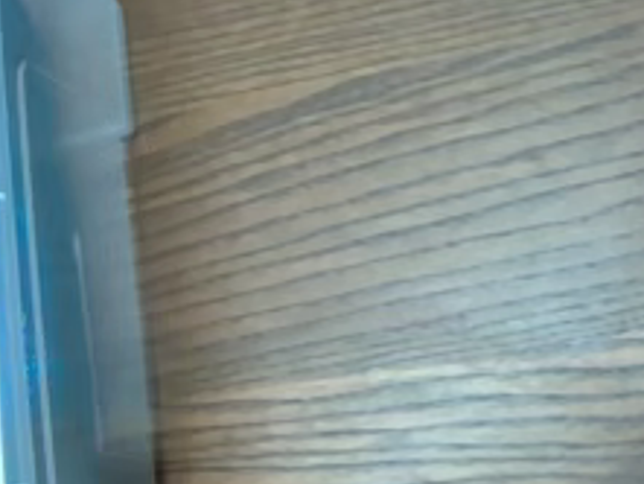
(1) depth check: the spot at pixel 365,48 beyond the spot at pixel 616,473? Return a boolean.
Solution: True
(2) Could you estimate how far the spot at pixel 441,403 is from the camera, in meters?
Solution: 0.358 m
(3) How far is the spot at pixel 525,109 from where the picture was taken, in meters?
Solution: 0.371 m
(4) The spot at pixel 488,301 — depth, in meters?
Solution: 0.360 m
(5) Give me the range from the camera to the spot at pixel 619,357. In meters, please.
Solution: 0.344 m
